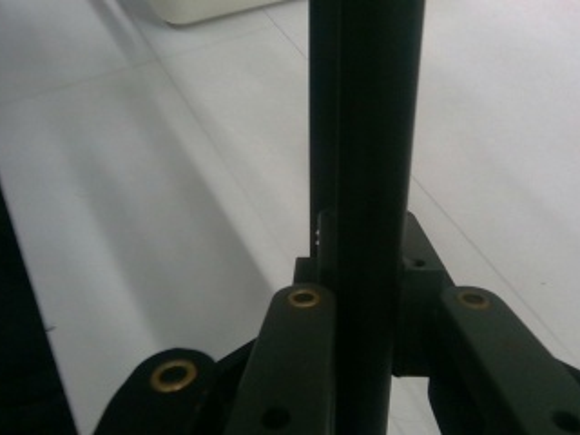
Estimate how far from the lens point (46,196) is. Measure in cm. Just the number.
22.0
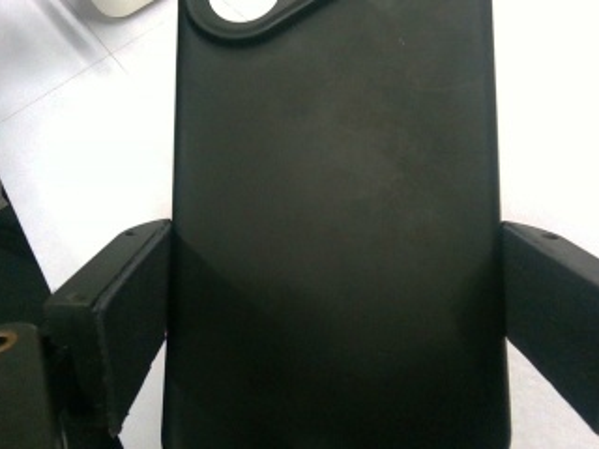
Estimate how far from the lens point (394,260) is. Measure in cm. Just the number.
8.0
